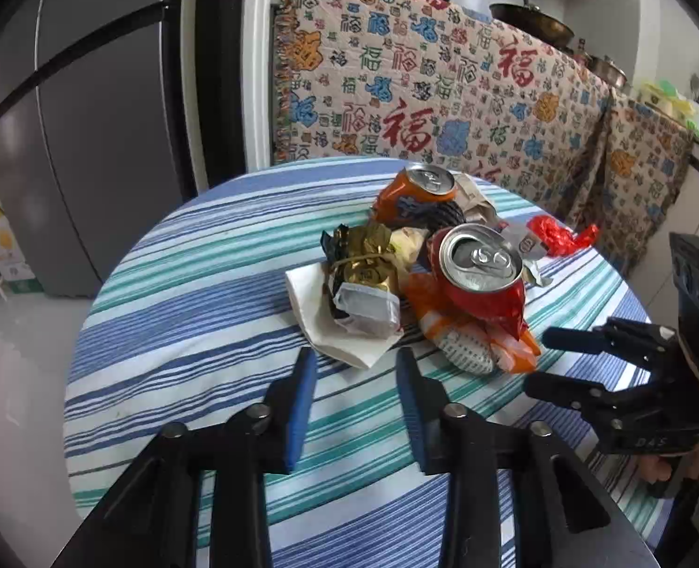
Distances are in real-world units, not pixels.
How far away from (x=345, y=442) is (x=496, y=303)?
11.3 centimetres

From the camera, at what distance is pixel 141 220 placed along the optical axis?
63.7cm

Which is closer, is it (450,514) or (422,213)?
(450,514)

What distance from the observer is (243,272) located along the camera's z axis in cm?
23.4

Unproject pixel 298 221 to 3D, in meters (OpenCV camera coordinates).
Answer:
(-0.053, -0.065, 0.295)

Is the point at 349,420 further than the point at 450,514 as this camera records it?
Yes

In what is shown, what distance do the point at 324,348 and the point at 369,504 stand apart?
10.2cm

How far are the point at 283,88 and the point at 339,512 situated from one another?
25.17 inches

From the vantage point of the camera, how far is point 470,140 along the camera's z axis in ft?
1.987

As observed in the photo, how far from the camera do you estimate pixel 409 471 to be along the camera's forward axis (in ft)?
0.444

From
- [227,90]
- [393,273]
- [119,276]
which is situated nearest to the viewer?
[393,273]

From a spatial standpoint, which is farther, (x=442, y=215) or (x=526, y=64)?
(x=526, y=64)

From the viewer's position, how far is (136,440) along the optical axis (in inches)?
4.81

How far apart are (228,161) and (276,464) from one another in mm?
605

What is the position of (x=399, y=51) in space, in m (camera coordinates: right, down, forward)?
(0.098, -0.467, 0.442)

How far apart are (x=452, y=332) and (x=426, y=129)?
1.855ft

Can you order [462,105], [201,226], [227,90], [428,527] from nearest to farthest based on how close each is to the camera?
[428,527] → [201,226] → [227,90] → [462,105]

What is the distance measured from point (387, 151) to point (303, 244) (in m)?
0.455

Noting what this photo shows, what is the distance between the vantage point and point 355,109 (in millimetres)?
532

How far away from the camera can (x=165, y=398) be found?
0.147 m

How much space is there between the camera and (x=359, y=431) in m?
0.151

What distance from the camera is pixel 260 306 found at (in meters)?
0.210

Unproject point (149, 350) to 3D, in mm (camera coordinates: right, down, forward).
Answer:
(-143, 47, 169)
